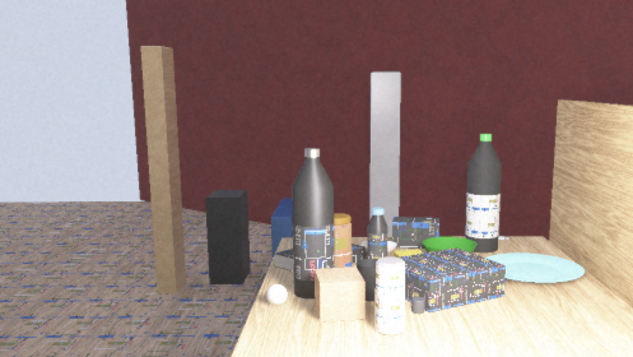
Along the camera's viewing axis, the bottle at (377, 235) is 149 centimetres out.
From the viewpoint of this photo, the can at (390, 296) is 109 centimetres away.
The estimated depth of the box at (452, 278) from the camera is 122 centimetres.
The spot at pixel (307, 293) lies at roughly 130 centimetres from the camera.
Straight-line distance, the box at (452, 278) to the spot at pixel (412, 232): 46 centimetres.
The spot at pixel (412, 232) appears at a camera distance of 168 centimetres.
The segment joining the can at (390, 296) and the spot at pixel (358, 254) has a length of 48 centimetres.
